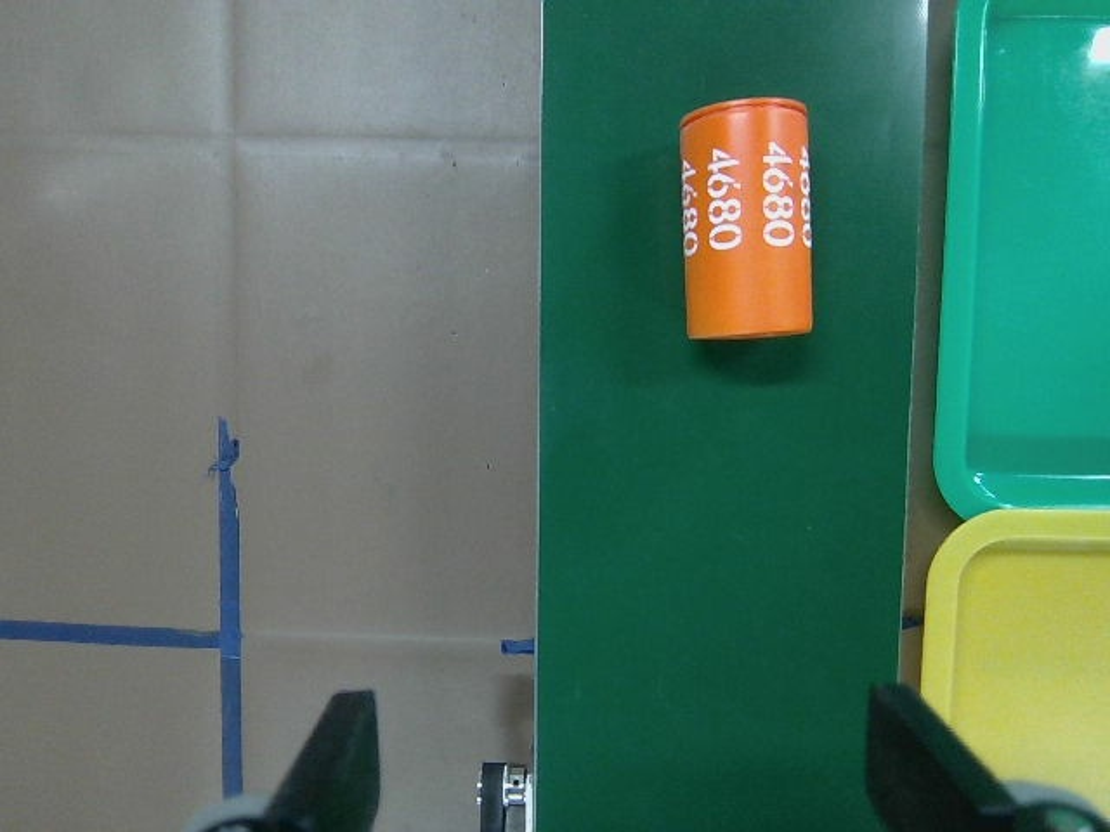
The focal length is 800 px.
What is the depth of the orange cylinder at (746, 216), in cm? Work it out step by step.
Actual size ≈ 8.4 cm
Endpoints: (743, 100), (750, 337)
Size in pixels = √((750 - 743)² + (337 - 100)²) = 237 px
Depth = focal length × actual size / size in pixels = 800 × 8.4 / 237 = 28.4 cm
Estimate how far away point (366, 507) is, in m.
0.401
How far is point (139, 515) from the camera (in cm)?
40.4
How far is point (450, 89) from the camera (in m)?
0.384
